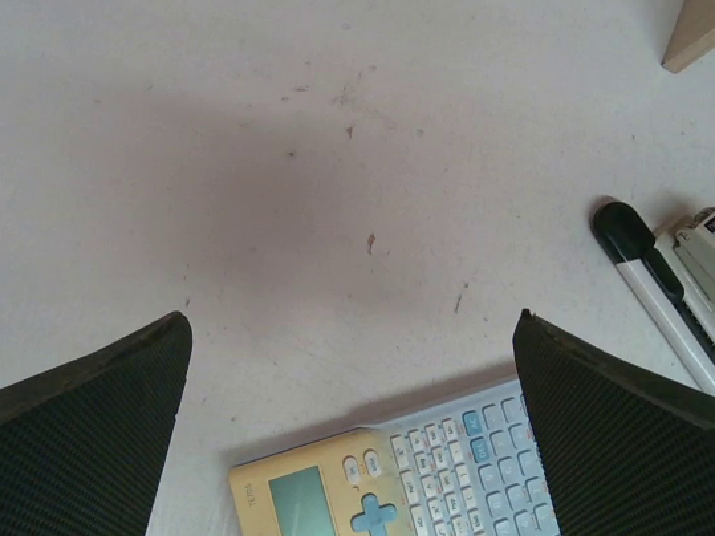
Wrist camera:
estimated depth of the point at (154, 77) (cm)	27.1
true distance the point at (284, 503) to the point at (305, 469) (cm)	1.7
the point at (305, 469) camera range (cm)	23.7
depth to the point at (120, 451) (cm)	10.4
the point at (37, 93) z distance from camera (cm)	25.9
range the point at (120, 451) to the point at (653, 37) (cm)	37.9
depth to the point at (284, 503) (cm)	23.3
